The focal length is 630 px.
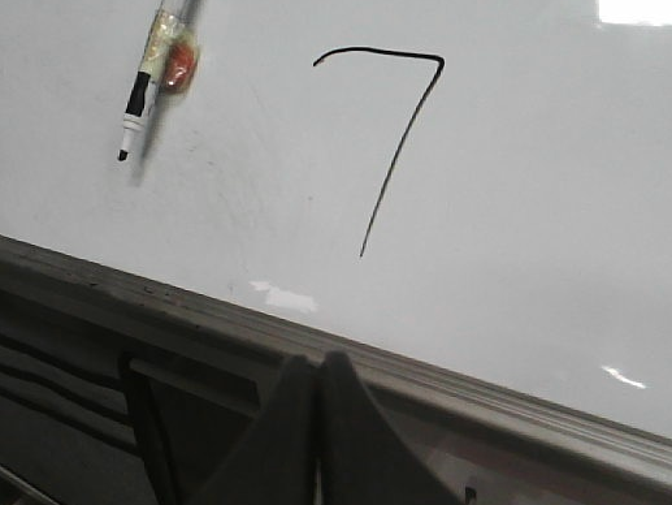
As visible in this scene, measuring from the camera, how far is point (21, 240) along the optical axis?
463 mm

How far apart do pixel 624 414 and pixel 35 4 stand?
0.49 meters

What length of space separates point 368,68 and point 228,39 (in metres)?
0.10

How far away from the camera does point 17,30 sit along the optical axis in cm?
49.7

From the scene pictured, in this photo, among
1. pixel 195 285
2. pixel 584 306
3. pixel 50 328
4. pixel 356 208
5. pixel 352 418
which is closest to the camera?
pixel 352 418

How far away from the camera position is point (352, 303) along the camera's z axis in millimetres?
333

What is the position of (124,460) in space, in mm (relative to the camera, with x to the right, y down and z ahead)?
(-204, 199, 618)

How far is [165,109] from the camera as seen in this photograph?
415 mm

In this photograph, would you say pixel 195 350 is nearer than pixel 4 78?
Yes

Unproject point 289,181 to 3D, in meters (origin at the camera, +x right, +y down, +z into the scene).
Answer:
(-0.027, -0.041, 0.362)

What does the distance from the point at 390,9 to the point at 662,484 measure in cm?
26.0

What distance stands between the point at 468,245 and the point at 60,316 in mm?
383

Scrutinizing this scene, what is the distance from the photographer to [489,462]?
355mm

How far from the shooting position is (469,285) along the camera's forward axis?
30.6cm

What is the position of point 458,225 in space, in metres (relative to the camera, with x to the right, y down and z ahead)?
(0.060, -0.013, 0.313)

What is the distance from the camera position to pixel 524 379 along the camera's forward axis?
11.36 inches

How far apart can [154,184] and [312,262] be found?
13.3 cm

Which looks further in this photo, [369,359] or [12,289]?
[12,289]

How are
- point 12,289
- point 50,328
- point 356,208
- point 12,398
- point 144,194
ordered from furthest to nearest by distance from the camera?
point 12,398, point 50,328, point 12,289, point 144,194, point 356,208

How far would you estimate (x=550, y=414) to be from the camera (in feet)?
0.92

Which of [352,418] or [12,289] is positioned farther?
[12,289]

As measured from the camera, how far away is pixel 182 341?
1.299 feet

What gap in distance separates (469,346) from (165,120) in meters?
0.24
